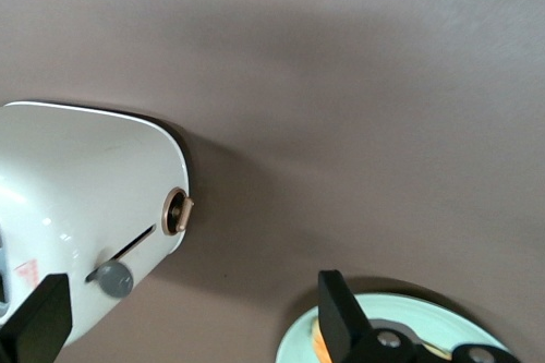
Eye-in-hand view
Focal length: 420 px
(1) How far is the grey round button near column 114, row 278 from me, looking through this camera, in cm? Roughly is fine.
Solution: 26 cm
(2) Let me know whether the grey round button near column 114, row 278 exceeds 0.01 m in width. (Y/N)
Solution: Y
